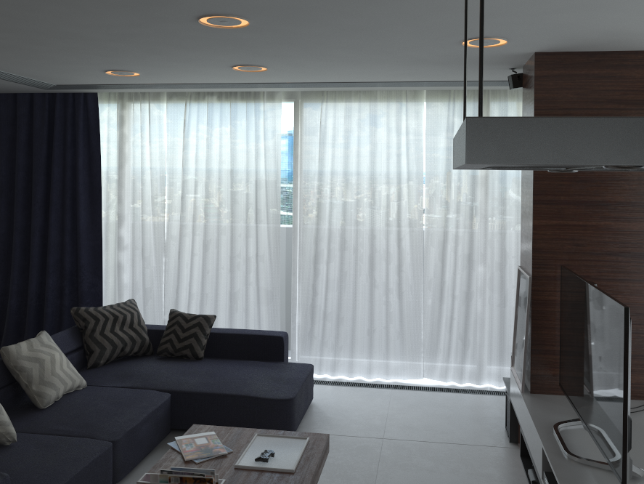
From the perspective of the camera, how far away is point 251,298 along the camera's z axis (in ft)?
19.7

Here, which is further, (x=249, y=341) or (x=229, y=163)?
(x=229, y=163)

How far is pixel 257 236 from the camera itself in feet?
19.3

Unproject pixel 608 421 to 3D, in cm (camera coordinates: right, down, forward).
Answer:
(122, 76, 279)

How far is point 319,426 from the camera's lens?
476 centimetres

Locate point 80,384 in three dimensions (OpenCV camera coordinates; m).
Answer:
(-1.64, 0.96, 4.50)

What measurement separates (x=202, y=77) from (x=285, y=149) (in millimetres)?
1227

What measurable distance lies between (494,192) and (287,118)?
198 cm

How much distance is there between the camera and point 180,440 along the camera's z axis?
11.8 feet

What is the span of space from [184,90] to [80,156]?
1.22 meters

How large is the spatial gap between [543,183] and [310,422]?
2.40 metres

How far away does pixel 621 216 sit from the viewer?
3745mm

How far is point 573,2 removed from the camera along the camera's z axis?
2.66 metres

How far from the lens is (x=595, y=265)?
149 inches

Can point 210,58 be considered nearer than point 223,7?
No

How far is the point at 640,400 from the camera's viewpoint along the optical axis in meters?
3.82

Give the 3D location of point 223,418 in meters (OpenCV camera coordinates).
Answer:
(-0.67, 1.19, 4.53)

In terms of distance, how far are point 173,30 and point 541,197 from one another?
232 cm

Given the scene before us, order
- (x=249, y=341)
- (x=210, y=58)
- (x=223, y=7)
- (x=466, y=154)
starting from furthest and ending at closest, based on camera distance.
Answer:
(x=249, y=341), (x=210, y=58), (x=223, y=7), (x=466, y=154)

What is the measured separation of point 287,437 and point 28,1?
2.57m

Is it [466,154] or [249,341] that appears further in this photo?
[249,341]

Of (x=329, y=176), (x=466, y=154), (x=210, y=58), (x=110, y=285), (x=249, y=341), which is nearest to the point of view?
(x=466, y=154)

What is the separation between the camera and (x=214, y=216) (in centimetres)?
599
